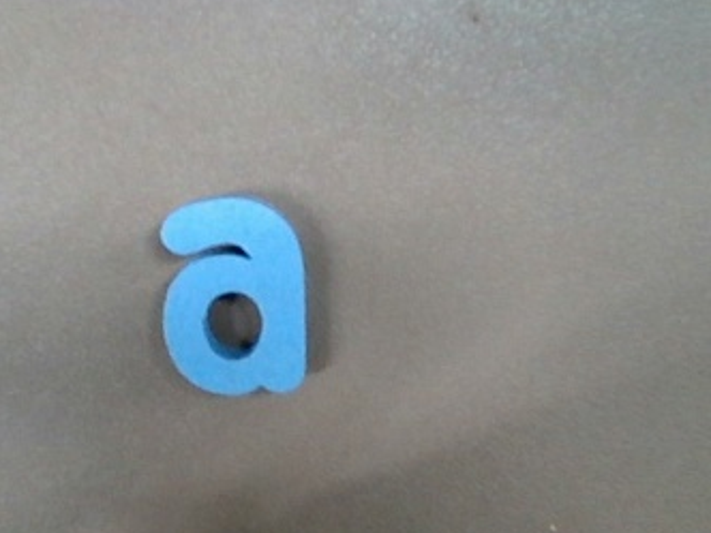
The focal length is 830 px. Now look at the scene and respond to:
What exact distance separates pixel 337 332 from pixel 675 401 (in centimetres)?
6.2

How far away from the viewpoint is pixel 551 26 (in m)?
0.142

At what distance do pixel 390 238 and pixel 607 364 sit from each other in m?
0.045

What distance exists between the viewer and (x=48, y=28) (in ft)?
0.444

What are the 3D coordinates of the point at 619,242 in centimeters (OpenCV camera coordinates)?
(4.5, -0.4, 14.8)

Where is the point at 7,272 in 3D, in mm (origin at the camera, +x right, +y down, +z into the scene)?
(-61, 1, 140)

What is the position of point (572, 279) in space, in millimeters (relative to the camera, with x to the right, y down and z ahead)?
(37, 2, 148)

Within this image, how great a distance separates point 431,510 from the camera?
0.499ft

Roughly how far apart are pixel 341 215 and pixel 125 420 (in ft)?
0.175

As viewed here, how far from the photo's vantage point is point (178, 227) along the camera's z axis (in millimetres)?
135

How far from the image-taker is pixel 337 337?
146mm

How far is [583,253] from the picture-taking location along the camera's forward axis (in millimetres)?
147

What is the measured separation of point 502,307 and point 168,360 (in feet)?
0.195

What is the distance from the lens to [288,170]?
142 mm

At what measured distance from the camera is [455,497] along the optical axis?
0.152 metres

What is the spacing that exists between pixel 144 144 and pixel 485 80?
5.8 centimetres

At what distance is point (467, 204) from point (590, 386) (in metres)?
0.040

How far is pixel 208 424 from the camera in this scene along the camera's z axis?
0.147m
